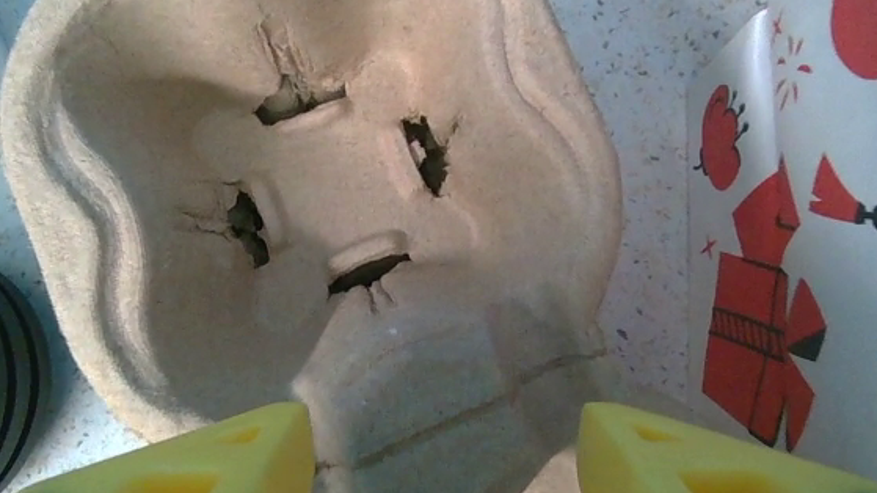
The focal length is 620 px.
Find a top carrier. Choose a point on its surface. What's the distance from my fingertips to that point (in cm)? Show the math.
Where the fingertips would meet: pixel (444, 432), depth ≈ 9.3 cm
Top carrier: pixel (308, 181), depth ≈ 15.5 cm
Forward = object depth − fingertip depth = 15.5 − 9.3 = 6.2 cm
Right of the fingertips ≈ -3.3 cm
Down from the fingertips ≈ -4.0 cm
Distance = √(forward² + right² + down²) = √(6.2² + (-3.3)² + (-4.0)²) = 8.1 cm
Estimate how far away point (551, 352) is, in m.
0.114
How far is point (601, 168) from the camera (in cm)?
11.7
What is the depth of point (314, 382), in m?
0.114
